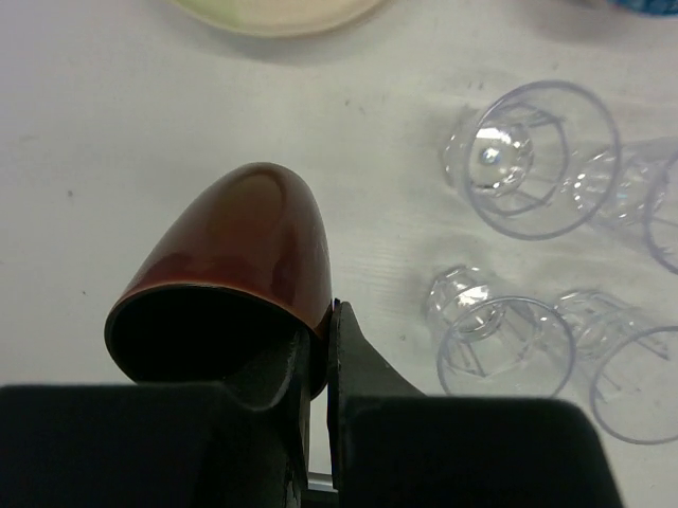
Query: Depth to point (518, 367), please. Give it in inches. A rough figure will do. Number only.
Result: 14
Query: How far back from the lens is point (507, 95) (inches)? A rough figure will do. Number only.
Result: 12
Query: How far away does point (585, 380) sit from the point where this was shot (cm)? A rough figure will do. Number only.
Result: 35
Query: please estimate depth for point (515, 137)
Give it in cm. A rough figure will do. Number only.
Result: 30
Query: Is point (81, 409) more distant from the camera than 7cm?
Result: No
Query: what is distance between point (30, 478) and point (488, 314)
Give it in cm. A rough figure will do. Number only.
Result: 34
